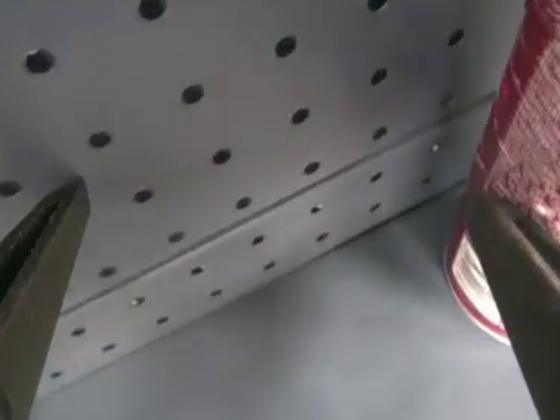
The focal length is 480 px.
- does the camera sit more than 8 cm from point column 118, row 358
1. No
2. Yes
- 2
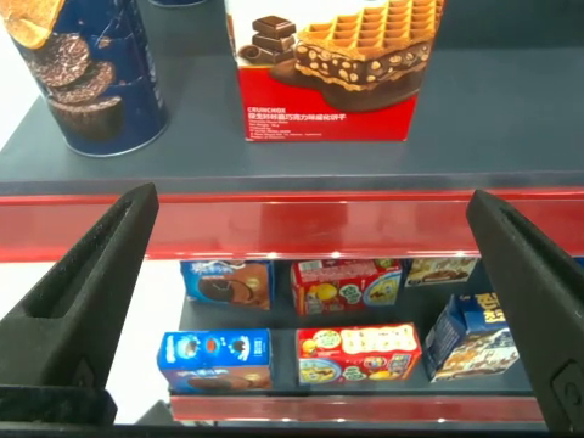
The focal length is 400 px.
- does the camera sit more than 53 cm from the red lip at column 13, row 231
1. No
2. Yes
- 1
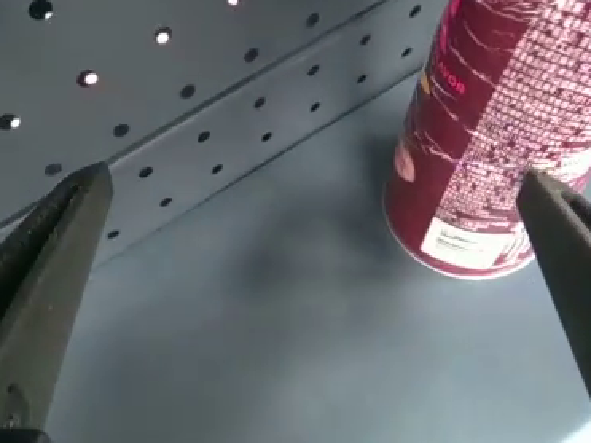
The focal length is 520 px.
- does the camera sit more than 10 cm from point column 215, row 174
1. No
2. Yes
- 2
